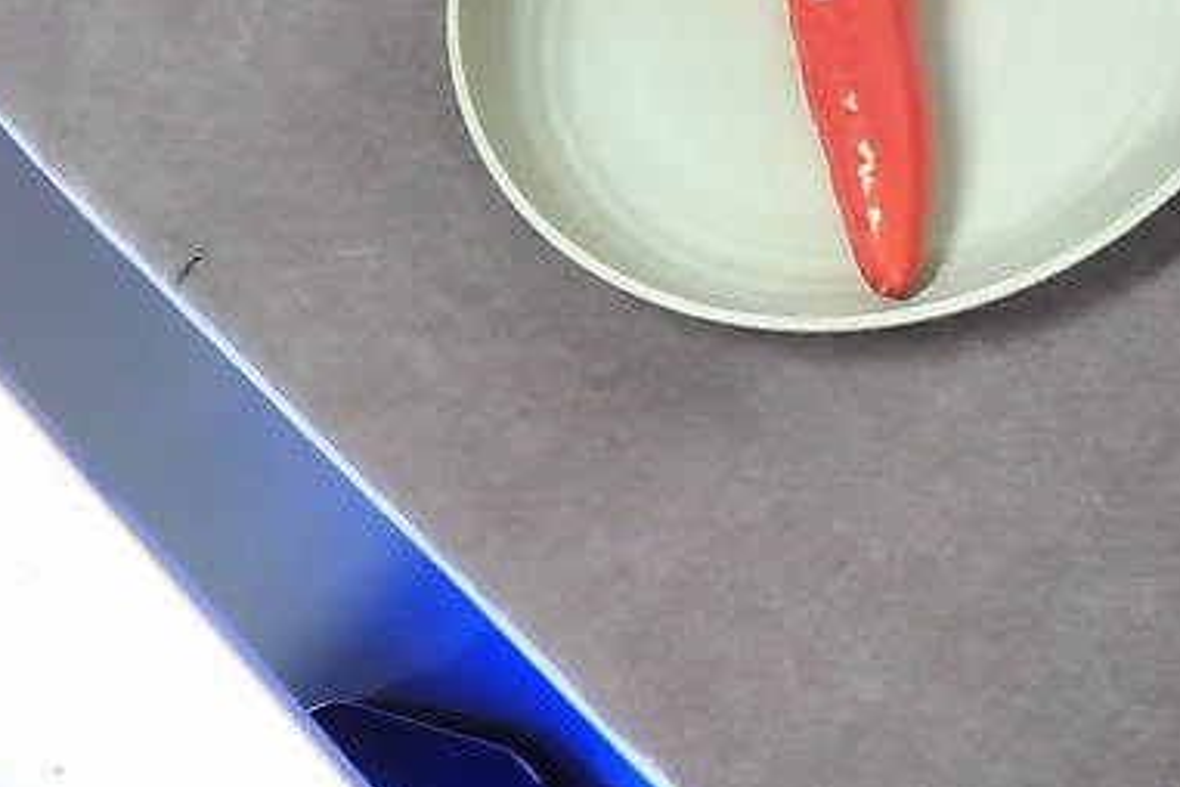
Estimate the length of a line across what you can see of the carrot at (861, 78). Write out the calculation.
Real size ≈ 2.8 cm
Edge pixels: (802, 84), (925, 72)
Size in pixels = √((925 - 802)² + (84 - 72)²) = 124 px
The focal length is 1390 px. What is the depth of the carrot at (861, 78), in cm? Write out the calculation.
Distance = focal length · real size / size in pixels = 1390 · 2.8 / 124 = 31.4 cm
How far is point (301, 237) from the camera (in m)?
0.379
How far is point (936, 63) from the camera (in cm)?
34.7
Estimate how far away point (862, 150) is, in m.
0.318
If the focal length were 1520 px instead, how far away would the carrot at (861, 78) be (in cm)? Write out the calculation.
Distance = focal length · real size / size in pixels = 1520 · 2.8 / 124 = 34.3 cm
